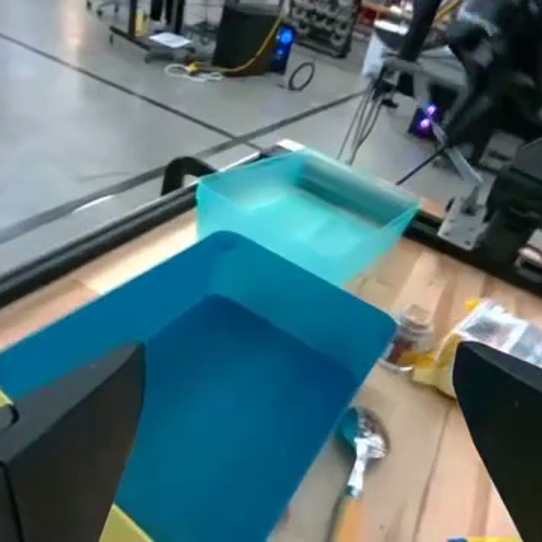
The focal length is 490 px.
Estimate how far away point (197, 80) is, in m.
4.47
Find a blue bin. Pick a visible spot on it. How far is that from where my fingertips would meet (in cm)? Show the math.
Where the fingertips would meet: pixel (305, 361), depth ≈ 11.0 cm
Blue bin: pixel (264, 341), depth ≈ 45.1 cm
Forward = object depth - fingertip depth = 45.1 - 11.0 = 34.1 cm
Right of the fingertips ≈ -0.7 cm
Down from the fingertips ≈ 4.1 cm
Distance = sqrt(forward^2 + right^2 + down^2) = sqrt(34.1^2 + (-0.7)^2 + 4.1^2) = 34.4 cm
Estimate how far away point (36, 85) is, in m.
3.46
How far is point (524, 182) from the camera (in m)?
0.60
